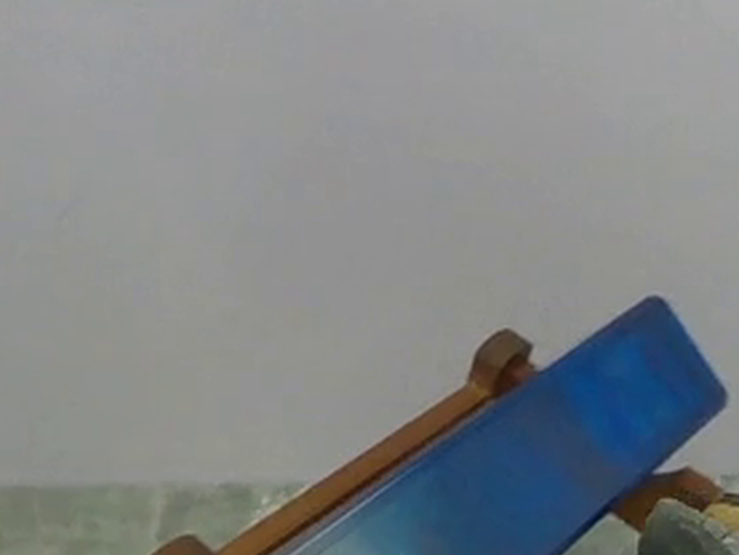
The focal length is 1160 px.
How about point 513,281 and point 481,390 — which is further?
point 513,281

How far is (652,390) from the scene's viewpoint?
1.594 feet

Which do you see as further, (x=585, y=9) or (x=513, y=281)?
(x=513, y=281)

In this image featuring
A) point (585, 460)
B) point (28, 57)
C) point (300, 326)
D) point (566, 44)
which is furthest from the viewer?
point (300, 326)

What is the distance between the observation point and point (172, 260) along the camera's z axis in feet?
2.337

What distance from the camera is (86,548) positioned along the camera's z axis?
741 mm

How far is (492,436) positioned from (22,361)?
407mm

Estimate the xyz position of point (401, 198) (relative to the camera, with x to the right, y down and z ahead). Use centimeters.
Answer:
(2.0, -4.7, 71.8)

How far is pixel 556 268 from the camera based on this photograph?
771mm

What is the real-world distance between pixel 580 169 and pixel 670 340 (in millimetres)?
242

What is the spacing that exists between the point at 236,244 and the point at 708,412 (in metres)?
0.323

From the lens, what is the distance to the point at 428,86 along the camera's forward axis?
0.677m

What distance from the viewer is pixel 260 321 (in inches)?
29.56

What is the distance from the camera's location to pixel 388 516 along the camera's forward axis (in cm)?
38.4

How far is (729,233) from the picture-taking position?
2.556 feet

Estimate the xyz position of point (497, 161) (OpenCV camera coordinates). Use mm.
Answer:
(78, -69, 715)

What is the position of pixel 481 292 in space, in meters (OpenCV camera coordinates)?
(0.074, 0.011, 0.769)

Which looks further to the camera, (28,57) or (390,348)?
(390,348)

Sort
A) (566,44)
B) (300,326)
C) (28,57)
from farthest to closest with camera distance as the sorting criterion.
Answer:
(300,326) > (566,44) > (28,57)

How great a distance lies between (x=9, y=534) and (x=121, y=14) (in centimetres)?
34.6

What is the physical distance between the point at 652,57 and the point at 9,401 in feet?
1.501

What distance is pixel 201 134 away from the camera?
2.190ft
